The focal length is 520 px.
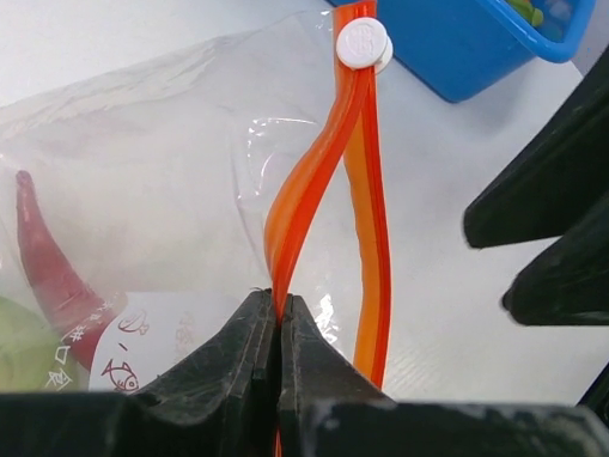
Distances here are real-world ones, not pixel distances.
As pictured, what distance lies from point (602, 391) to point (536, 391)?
78 mm

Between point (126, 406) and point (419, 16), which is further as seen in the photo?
point (419, 16)

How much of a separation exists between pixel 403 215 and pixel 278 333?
366mm

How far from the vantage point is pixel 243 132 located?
0.434m

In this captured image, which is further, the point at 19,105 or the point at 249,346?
the point at 19,105

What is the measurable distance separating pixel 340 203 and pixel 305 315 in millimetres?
324

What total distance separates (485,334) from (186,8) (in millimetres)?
389

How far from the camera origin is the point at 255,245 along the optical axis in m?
0.395

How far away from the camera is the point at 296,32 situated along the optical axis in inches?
19.89

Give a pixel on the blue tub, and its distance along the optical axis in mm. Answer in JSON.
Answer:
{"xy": [455, 37], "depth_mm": 482}

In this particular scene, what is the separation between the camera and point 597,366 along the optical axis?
0.499 metres

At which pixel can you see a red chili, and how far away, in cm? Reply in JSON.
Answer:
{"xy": [47, 269], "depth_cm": 32.9}

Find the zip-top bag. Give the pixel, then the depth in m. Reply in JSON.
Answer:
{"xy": [142, 157], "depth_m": 0.388}

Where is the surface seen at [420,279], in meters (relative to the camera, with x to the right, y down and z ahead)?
(0.100, 0.044, 0.450)

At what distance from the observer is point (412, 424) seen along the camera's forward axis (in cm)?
3.3

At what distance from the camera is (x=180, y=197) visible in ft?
1.271

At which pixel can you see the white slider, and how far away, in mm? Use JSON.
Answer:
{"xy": [364, 42], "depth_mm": 139}

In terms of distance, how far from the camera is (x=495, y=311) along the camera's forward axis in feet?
1.547

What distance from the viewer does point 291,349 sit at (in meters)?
0.099

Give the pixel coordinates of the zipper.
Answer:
(310, 192)

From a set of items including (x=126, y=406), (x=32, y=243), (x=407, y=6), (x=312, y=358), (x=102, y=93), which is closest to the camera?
(x=126, y=406)

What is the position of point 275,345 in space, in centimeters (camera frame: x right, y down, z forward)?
(-0.6, 2.6, 11.4)
